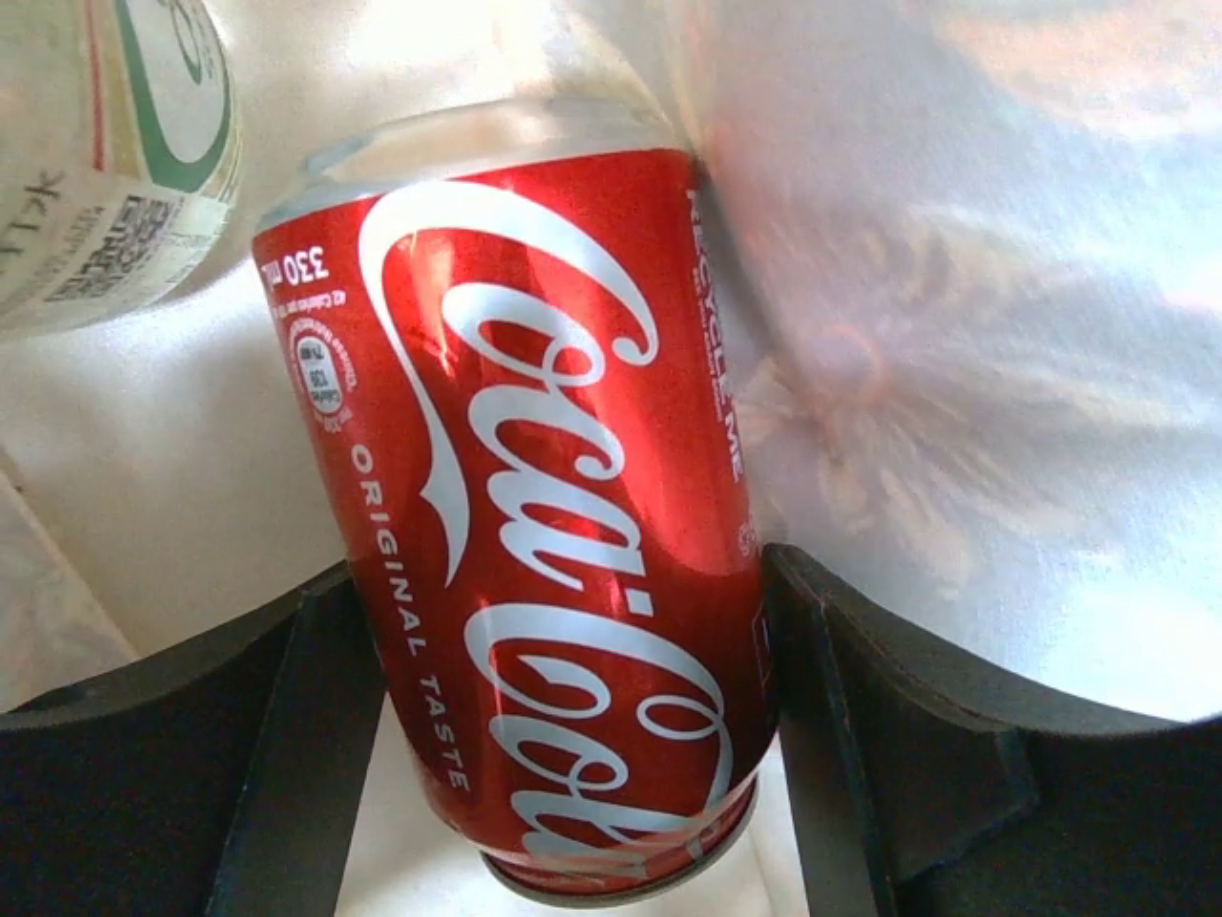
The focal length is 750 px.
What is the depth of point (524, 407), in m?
0.094
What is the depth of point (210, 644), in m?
0.092
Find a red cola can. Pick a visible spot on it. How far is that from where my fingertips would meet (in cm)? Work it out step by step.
Where the fingertips would meet: pixel (581, 561), depth ≈ 14.9 cm
Red cola can: pixel (489, 287), depth ≈ 9.0 cm
Ahead = object depth − fingertip depth = 9.0 − 14.9 = -5.9 cm
Right of the fingertips ≈ -0.8 cm
Down from the fingertips ≈ -4.0 cm
Straight-line distance = √(ahead² + right² + down²) = √((-5.9)² + (-0.8)² + (-4.0)²) = 7.2 cm
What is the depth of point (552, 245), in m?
0.090
